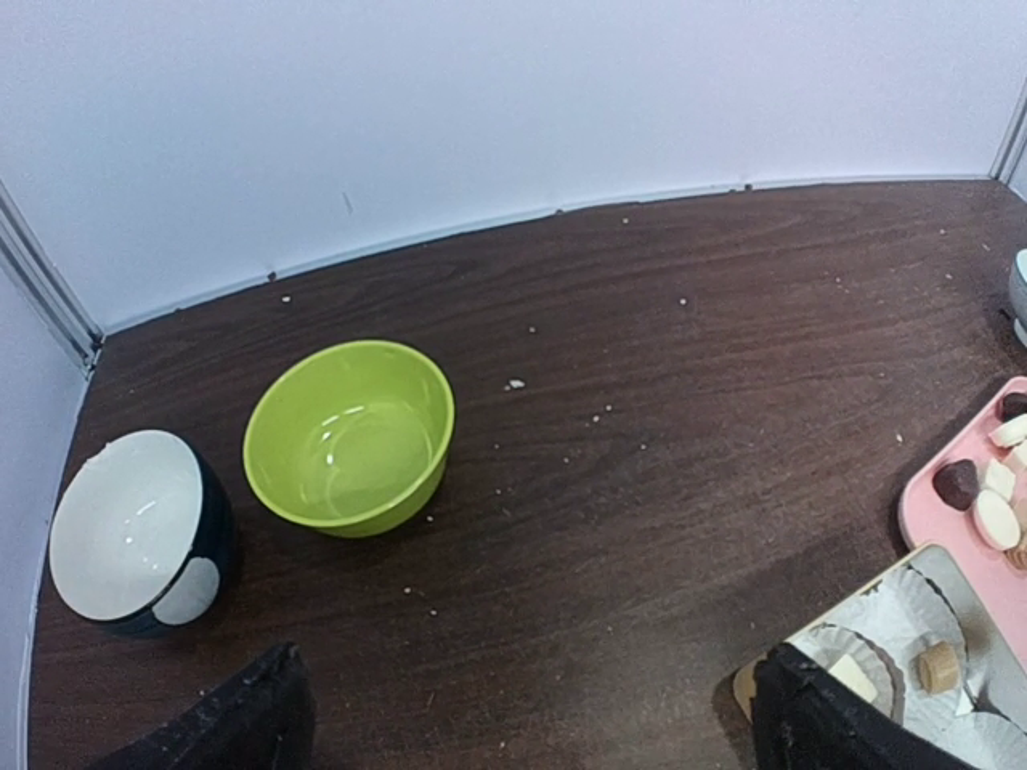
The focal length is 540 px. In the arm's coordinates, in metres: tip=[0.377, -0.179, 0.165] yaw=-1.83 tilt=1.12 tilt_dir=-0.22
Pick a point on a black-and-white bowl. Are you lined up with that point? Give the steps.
Black-and-white bowl: pixel (137, 530)
Going straight down, the gripper lands at: (553, 739)
Gap right in the picture ≈ -0.242 m
Gap up in the picture ≈ 0.084 m
Picture right, in the arm's axes = (cos(yaw), sin(yaw)) = (cos(-1.83), sin(-1.83)) = (-0.256, -0.967)
Picture up, in the arm's axes = (-sin(yaw), cos(yaw)) = (0.967, -0.256)
Move = gap right · picture right + gap up · picture up = -0.242 · (-0.256, -0.967) + 0.084 · (0.967, -0.256) = (0.143, 0.213) m
Goal = tip + move = (0.377, -0.179) + (0.143, 0.213) = (0.520, 0.034) m
Distance to move = √(0.143² + 0.213²) = 0.257 m
Lined up (within 0.02 m)? 0.257 ≥ 0.02, so no
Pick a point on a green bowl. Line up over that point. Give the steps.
Green bowl: pixel (349, 437)
Going straight down, the gripper lands at: (553, 739)
Gap right in the picture ≈ -0.116 m
Gap up in the picture ≈ 0.158 m
Picture right, in the arm's axes = (cos(yaw), sin(yaw)) = (cos(-1.83), sin(-1.83)) = (-0.256, -0.967)
Picture up, in the arm's axes = (-sin(yaw), cos(yaw)) = (0.967, -0.256)
Move = gap right · picture right + gap up · picture up = -0.116 · (-0.256, -0.967) + 0.158 · (0.967, -0.256) = (0.182, 0.072) m
Goal = tip + move = (0.377, -0.179) + (0.182, 0.072) = (0.559, -0.107) m
Distance to move = √(0.182² + 0.072²) = 0.196 m
Lined up before moving (within 0.02 m)? 0.196 ≥ 0.02, so no
